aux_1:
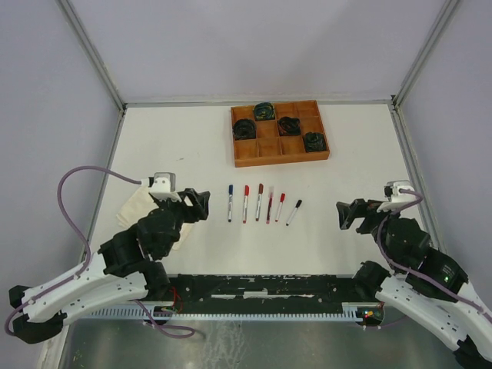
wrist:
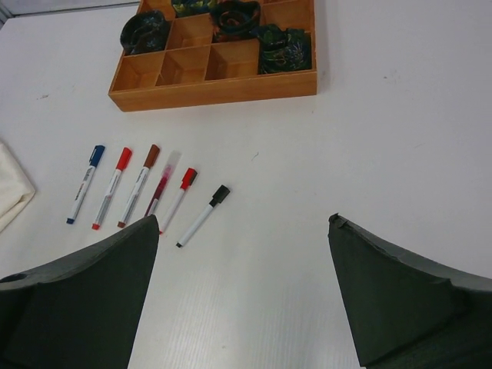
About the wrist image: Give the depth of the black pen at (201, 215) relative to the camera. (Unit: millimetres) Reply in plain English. It's roughly 416 mm from the lens.
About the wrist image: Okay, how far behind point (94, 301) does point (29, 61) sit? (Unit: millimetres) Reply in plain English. It's 585 mm deeper.
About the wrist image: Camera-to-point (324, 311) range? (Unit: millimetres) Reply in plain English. Estimated at 337 mm.
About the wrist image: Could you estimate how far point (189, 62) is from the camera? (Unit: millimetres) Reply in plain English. I'd estimate 532 mm.
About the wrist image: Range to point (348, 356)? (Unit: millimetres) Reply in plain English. 314 mm or so.
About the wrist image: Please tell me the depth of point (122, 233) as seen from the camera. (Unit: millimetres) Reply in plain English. It's about 115 mm away.
